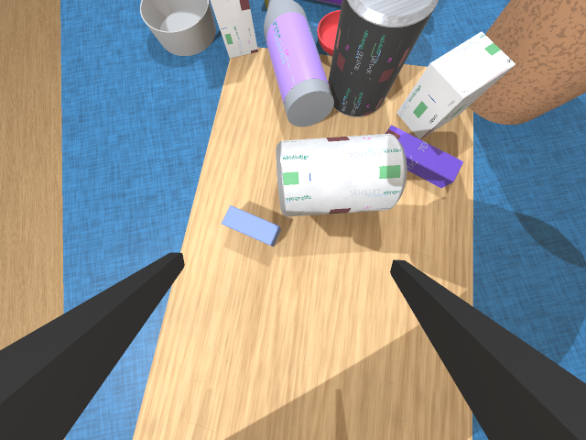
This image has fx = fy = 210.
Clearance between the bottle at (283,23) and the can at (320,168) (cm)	4.2 centimetres
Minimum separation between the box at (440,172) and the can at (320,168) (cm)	1.1 centimetres
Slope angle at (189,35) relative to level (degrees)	85 deg
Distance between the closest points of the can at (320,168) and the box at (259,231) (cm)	1.2 centimetres
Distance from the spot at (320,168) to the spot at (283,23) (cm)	18.1 centimetres
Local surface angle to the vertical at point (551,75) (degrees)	3 deg
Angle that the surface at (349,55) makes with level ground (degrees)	90 deg
